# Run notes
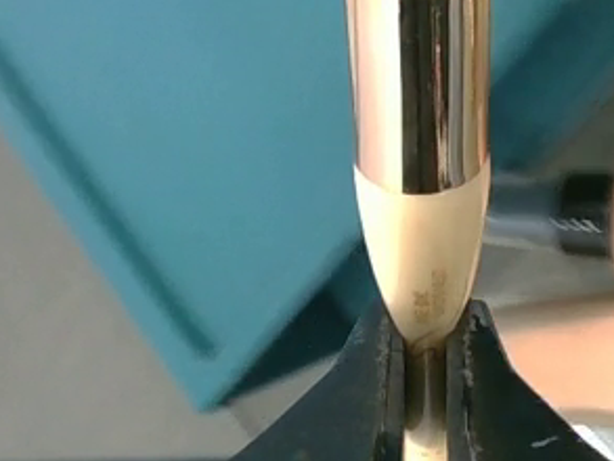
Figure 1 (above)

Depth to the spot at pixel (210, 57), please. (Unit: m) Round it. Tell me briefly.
0.21 m or so.
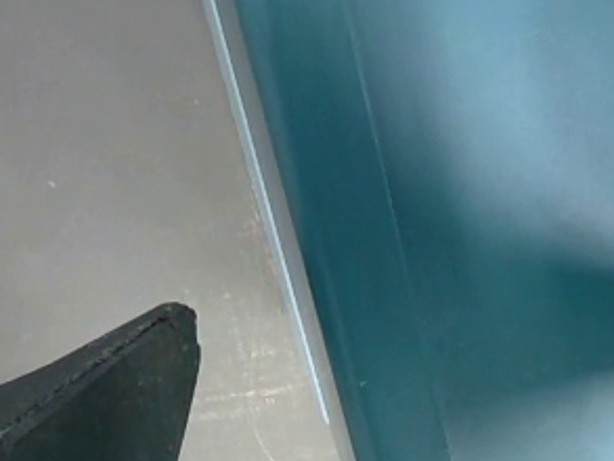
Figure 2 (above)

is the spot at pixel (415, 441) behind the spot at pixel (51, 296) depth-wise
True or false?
False.
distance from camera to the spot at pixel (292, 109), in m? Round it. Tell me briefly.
Around 0.12 m.
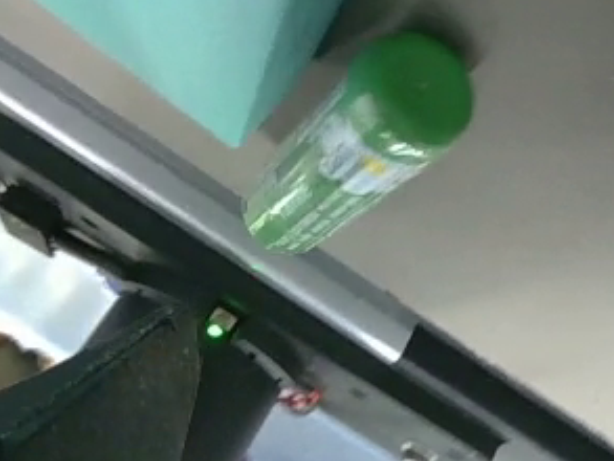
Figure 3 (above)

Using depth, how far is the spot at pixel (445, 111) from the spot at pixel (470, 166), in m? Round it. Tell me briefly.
approx 0.03 m
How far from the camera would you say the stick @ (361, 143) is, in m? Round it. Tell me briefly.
Around 0.11 m.
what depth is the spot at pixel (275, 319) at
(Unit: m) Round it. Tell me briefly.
Around 0.26 m.
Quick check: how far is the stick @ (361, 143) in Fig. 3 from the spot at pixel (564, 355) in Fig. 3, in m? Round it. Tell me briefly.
I'd say 0.09 m.
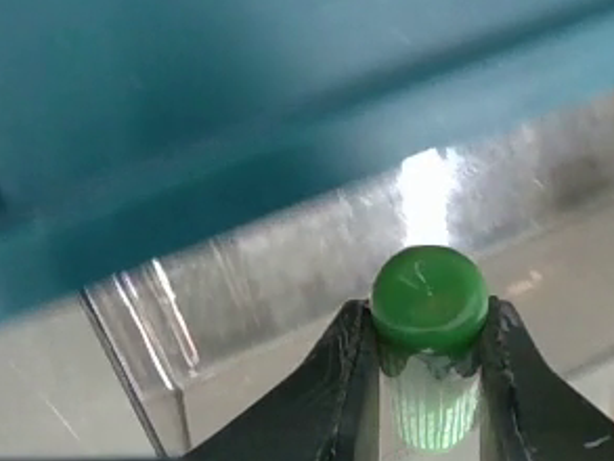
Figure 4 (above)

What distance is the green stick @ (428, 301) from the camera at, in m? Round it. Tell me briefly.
I'd say 0.13 m.
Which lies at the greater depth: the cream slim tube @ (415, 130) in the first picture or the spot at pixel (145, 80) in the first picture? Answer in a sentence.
The spot at pixel (145, 80) in the first picture sits farther back.
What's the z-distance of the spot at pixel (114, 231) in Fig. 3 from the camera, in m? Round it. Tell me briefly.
Around 0.26 m.
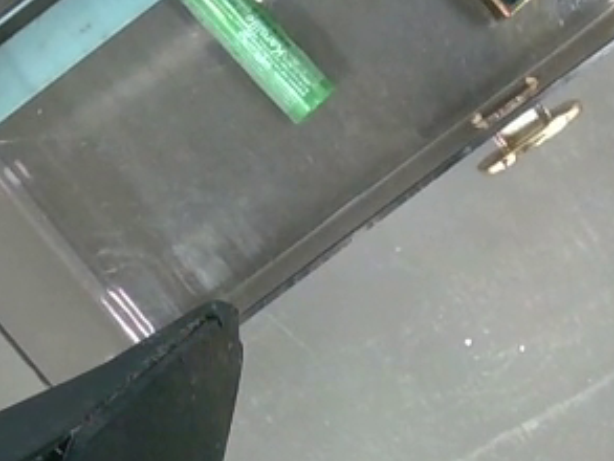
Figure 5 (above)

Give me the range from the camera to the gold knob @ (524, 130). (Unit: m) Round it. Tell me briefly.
Depth: 0.25 m.
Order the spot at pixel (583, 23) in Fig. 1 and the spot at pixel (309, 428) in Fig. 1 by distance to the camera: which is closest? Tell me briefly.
The spot at pixel (309, 428) in Fig. 1 sits closer.
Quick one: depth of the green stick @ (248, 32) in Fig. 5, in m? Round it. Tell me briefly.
I'd estimate 0.28 m.
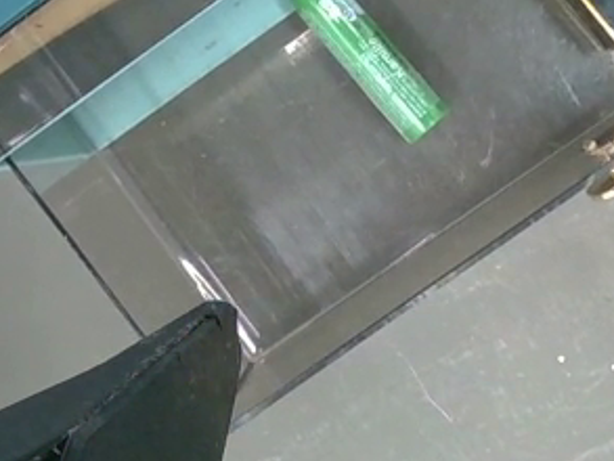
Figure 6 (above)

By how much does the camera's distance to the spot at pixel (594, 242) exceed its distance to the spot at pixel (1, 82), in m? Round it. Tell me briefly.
Roughly 0.11 m.
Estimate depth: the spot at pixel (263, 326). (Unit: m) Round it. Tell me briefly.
Depth: 0.33 m.
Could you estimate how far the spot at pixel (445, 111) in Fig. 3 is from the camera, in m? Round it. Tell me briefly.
I'd estimate 0.11 m.
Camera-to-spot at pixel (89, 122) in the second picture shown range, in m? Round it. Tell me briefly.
Approximately 0.27 m.
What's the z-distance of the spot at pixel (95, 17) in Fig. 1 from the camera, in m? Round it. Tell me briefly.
Roughly 0.23 m from the viewpoint.
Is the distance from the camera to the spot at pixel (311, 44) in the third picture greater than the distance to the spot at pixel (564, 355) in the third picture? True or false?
False.
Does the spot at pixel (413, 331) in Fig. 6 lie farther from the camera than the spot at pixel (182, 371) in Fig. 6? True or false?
True.
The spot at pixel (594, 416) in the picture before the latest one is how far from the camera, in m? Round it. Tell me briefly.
I'd estimate 0.31 m.
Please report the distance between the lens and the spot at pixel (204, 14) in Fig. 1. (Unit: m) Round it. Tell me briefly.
Maybe 0.21 m.
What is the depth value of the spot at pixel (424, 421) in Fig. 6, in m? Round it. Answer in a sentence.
The camera is 0.33 m from the spot at pixel (424, 421) in Fig. 6.
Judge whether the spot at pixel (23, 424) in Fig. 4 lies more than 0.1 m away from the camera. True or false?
True.
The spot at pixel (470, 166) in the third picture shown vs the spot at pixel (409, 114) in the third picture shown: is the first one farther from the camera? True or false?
True.
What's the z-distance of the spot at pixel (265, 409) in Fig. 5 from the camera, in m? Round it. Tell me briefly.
It's 0.32 m away.
